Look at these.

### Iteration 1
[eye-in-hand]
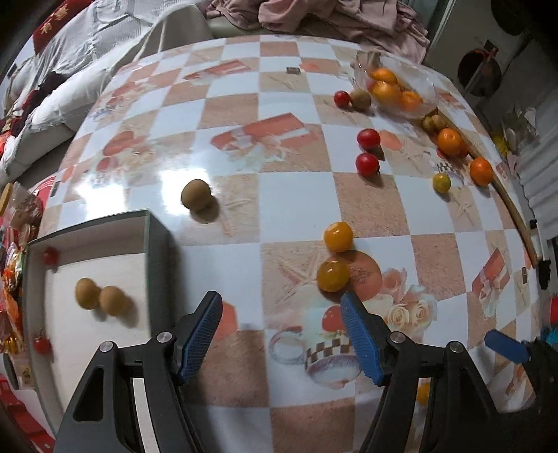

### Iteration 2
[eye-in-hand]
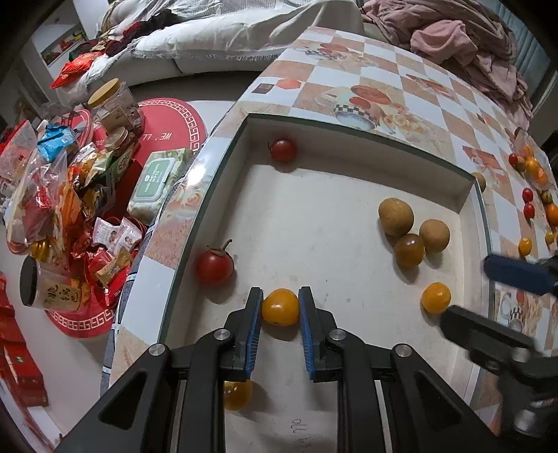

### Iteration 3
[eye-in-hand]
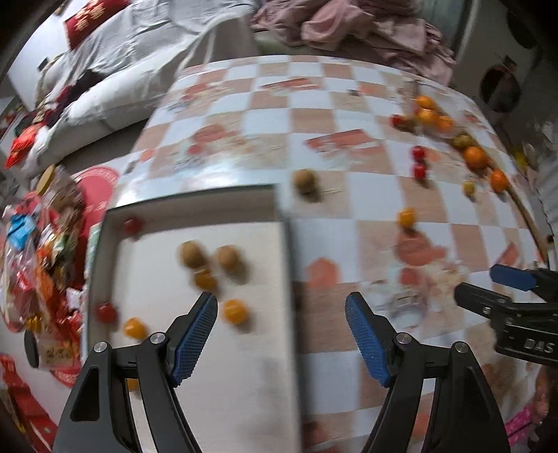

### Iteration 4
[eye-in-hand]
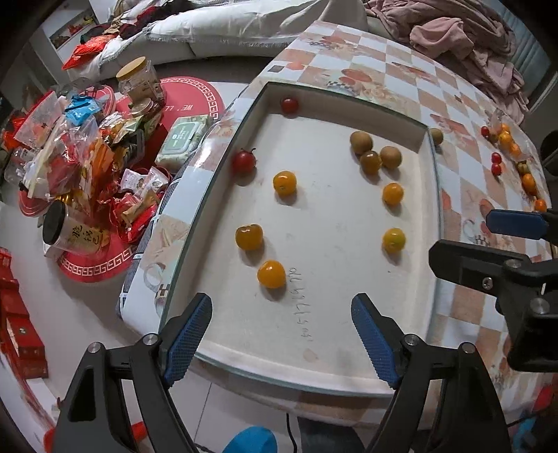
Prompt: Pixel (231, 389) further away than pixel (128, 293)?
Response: No.

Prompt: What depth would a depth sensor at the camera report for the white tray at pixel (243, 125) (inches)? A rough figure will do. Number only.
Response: 8

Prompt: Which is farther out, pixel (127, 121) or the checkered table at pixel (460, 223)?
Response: pixel (127, 121)

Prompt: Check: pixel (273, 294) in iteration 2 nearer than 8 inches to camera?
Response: Yes.

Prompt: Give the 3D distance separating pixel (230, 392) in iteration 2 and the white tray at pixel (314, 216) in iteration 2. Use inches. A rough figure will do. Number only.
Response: 5

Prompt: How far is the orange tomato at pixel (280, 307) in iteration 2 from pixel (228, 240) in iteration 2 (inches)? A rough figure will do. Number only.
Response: 2

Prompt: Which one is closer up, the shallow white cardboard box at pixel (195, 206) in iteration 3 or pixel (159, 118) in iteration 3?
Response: shallow white cardboard box at pixel (195, 206) in iteration 3

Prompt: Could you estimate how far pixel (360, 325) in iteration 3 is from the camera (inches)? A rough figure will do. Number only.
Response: 4

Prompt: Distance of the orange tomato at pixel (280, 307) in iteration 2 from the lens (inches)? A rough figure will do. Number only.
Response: 4

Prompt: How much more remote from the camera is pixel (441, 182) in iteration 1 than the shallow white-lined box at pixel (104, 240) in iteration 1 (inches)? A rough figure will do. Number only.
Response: 1

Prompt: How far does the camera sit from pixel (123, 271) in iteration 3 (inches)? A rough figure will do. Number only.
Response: 8

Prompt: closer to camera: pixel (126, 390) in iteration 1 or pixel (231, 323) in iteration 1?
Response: pixel (126, 390) in iteration 1

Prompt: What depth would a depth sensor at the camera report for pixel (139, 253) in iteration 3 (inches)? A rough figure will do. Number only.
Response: 8

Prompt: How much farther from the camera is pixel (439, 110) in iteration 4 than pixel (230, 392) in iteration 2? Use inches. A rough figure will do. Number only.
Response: 6

